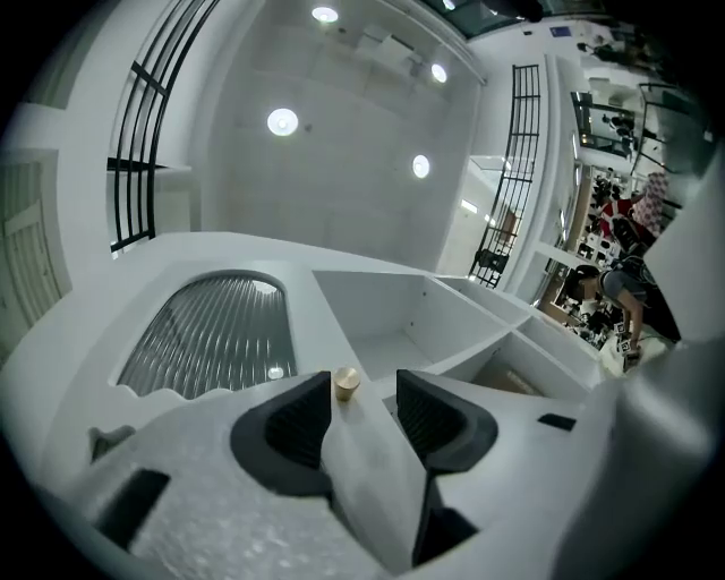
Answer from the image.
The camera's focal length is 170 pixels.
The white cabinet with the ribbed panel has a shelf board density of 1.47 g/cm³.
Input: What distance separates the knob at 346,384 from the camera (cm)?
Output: ~10.6 centimeters.
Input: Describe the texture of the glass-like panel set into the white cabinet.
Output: Ribbed, with parallel ridges
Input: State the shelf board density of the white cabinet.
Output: The shelf board density of the white cabinet is 1.47 g/cm³.
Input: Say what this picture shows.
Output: A fisheye view from a gripper with black-padded jaws near a brass-coloured knob on a white cabinet, with ceiling lights, black railings and people in a busy room beyond.
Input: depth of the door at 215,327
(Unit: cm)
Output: ~15.8 centimeters.
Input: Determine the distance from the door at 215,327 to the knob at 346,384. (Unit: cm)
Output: ~16.6 centimeters.
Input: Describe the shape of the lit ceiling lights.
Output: Round
